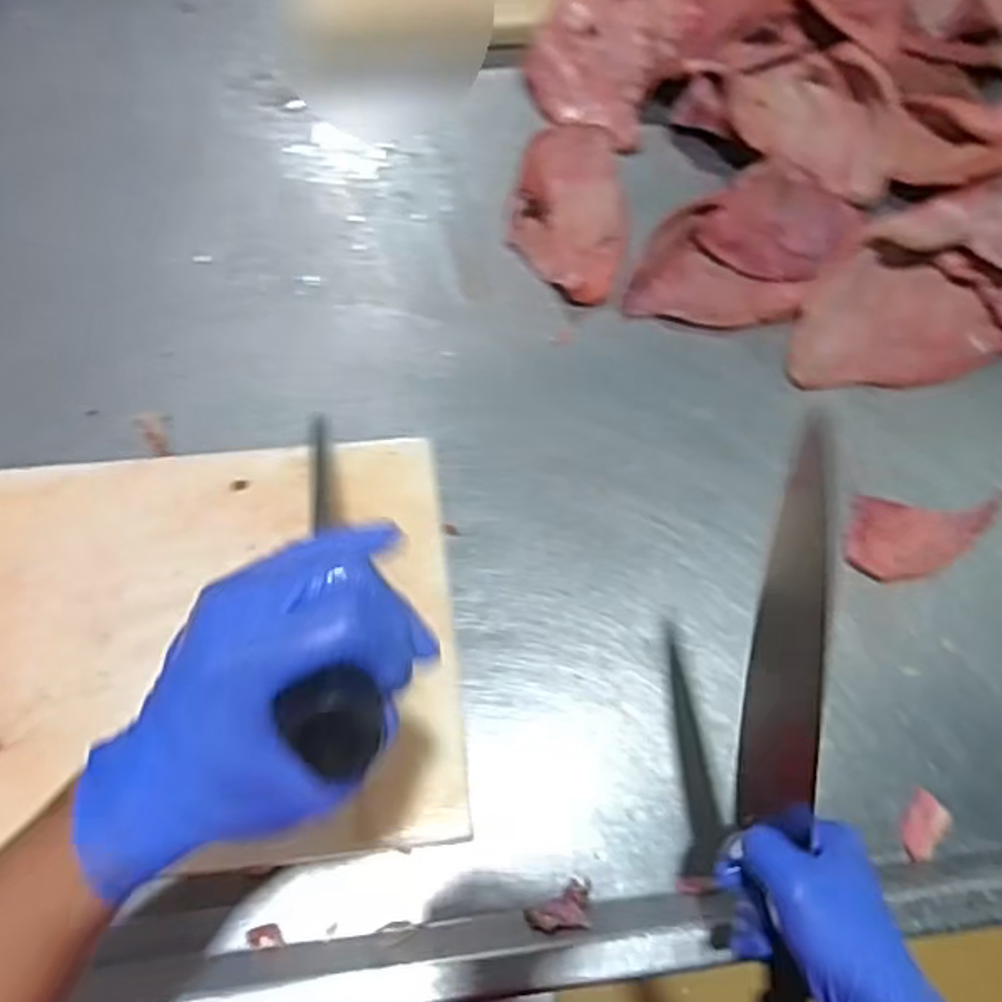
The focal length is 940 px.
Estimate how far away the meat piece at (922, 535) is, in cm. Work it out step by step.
Opposite edges: (846, 523), (993, 525)
Real size: about 11.3 cm
Size in the image = sqrt((993 - 846)^2 + (525 - 523)^2) = 147 px
Depth = focal length * real size / size in the image = 940 * 11.3 / 147 = 72.3 cm
